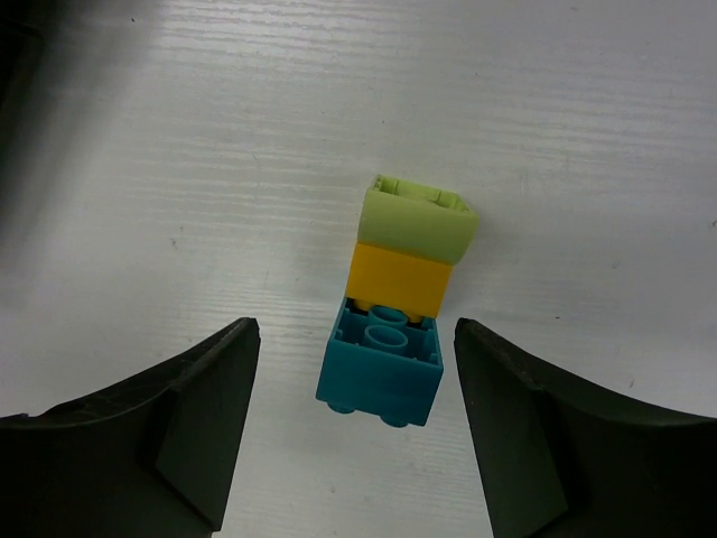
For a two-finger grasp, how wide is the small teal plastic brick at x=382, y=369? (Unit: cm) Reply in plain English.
To grasp the small teal plastic brick at x=382, y=369, the gripper must open about 3.1 centimeters.
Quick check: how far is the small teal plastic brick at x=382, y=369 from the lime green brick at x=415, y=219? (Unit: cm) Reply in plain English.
In the real scene, the small teal plastic brick at x=382, y=369 and the lime green brick at x=415, y=219 are separated by 4.2 centimeters, point to point.
